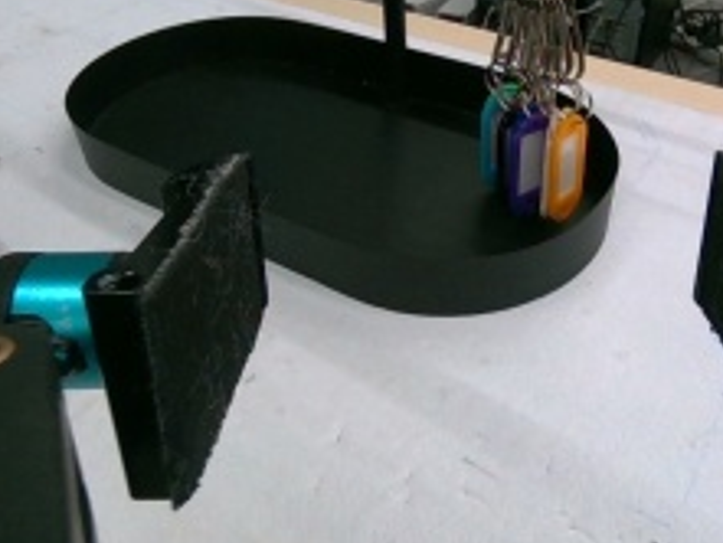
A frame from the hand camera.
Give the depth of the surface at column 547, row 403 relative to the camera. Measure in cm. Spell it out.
twenty-four centimetres
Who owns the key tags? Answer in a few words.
Can't tell from the photo.
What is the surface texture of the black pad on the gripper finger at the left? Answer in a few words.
Fuzzy, with stray fibres.
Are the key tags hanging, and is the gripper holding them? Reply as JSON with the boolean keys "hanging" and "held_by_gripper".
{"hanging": true, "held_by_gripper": false}
